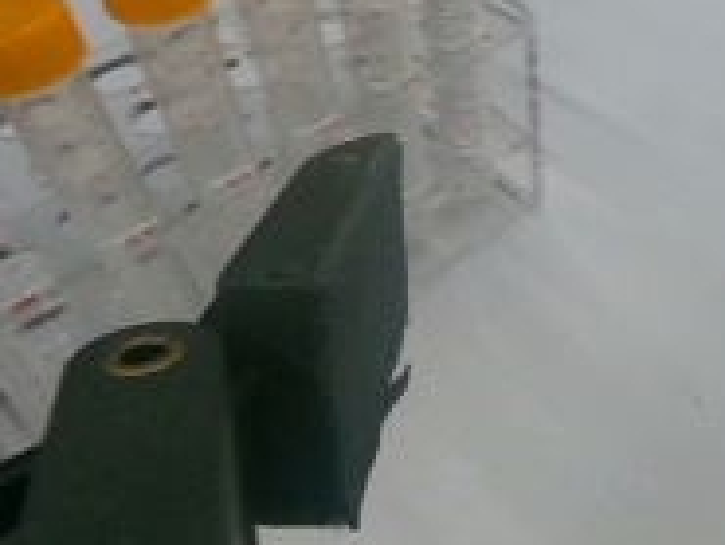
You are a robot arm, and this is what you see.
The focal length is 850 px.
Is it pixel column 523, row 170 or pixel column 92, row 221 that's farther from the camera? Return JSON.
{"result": "pixel column 523, row 170"}
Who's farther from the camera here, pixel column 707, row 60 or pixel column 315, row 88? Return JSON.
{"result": "pixel column 707, row 60"}
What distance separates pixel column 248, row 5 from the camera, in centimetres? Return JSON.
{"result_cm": 18.3}
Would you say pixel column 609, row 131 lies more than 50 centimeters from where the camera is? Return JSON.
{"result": false}
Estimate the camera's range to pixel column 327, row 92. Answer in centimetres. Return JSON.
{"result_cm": 20.5}
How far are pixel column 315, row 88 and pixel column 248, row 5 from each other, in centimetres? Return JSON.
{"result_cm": 2.6}
